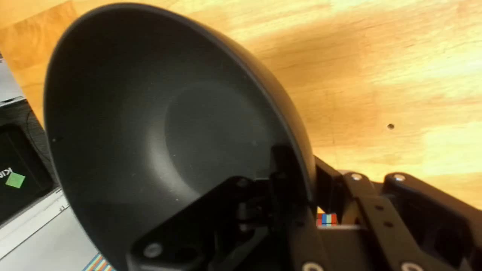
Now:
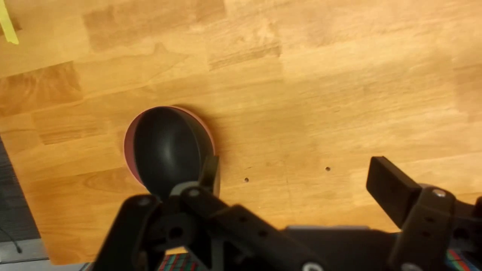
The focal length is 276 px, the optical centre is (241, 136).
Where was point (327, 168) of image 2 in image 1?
[390, 126]
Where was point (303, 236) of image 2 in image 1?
on the gripper
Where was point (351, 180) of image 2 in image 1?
[423, 141]
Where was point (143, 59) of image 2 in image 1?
out of view
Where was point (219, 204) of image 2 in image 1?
on the gripper
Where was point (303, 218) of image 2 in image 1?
hidden
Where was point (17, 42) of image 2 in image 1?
out of view
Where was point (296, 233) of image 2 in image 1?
on the gripper
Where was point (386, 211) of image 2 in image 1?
on the gripper
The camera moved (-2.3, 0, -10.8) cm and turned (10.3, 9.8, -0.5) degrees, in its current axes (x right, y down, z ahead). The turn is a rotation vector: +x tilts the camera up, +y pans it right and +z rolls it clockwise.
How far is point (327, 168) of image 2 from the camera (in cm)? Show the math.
Match in image 1: (390, 126)
Lens distortion: small
With the camera's turn undone = (390, 126) rotated by (-10.3, -9.8, 0.5) degrees = (335, 176)
Shift in x = 335 - 327 = 8 px, too small to triangulate
Depth by eye ~ 53.7 cm
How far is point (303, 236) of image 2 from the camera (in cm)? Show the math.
Match in image 1: it moves with the camera, so can't triangulate
Depth by eye ~ 9.3 cm
